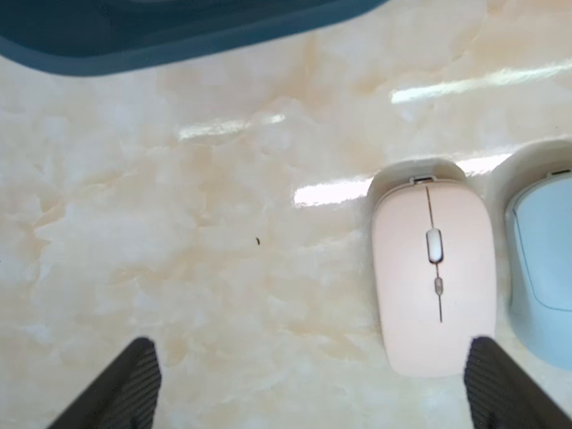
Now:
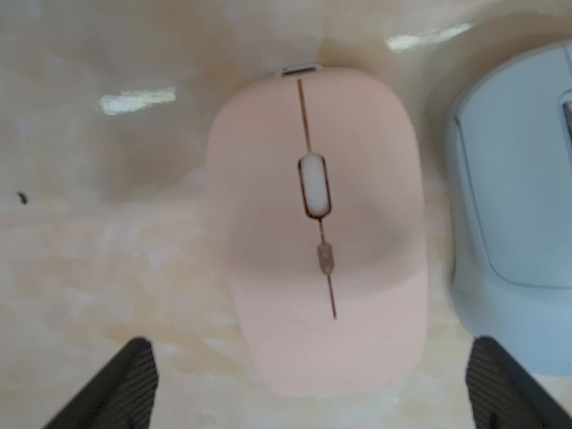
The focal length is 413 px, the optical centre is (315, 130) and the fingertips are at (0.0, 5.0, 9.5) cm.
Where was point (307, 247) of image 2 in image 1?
[428, 279]
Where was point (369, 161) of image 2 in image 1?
[465, 234]
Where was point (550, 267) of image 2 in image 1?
[569, 299]
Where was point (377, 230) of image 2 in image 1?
[469, 273]
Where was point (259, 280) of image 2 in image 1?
[398, 297]
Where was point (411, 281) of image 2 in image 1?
[487, 303]
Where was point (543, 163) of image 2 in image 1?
[563, 240]
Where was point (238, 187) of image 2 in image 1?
[390, 245]
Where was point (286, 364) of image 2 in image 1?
[407, 352]
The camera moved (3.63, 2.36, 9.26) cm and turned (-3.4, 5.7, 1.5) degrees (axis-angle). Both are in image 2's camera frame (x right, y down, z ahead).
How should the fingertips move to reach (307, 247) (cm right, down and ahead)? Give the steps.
Same point in image 1: (428, 279)
Lens distortion: small
Without the rotation = (428, 279) rotated by (3.4, -5.7, -1.5) degrees = (387, 247)
Parallax in x = 387 - 307 = 80 px
Pixels from centre = 387 - 315 = 72 px
Depth = (focal length * move right - pixels from centre * move ahead) / parallax = (413 * 3.63 - 72 * 9.26) / 80 = (1499.19 - 666.72) / 80 = 832.47 / 80 = 10.4 cm
Right of the camera = (x - centre x) * depth / focal length = (307 - 315) * 10.4 / 413 = -0.2 cm
Down from the camera = (y - centre y) * depth / focal length = (247 - 130) * 10.4 / 413 = 2.9 cm
From the fingertips = (right, down, depth) - fingertips = (-0.2, 2.9, 10.4) - (0.0, 5.0, 9.5) = (-0.2, -2.1, 0.9) cm
If I closed now, would that point be between the fingertips? no
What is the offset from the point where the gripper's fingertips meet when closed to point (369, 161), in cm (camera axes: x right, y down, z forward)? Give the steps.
Same point in image 1: (465, 234)
Lens distortion: small
Without the rotation = (465, 234) rotated by (3.4, -5.7, -1.5) degrees = (421, 202)
Parallax in x = 421 - 369 = 52 px
Pixels from centre = 421 - 315 = 106 px
Depth = (focal length * move right - pixels from centre * move ahead) / parallax = (413 * 3.63 - 106 * 9.26) / 52 = (1499.19 - 981.56) / 52 = 517.63 / 52 = 10.0 cm
Right of the camera = (x - centre x) * depth / focal length = (369 - 315) * 10.0 / 413 = 1.3 cm
Down from the camera = (y - centre y) * depth / focal length = (161 - 130) * 10.0 / 413 = 0.8 cm
From the fingertips = (right, down, depth) - fingertips = (1.3, 0.8, 10.0) - (0.0, 5.0, 9.5) = (1.3, -4.2, 0.5) cm
If I closed now, would that point be between the fingertips? no
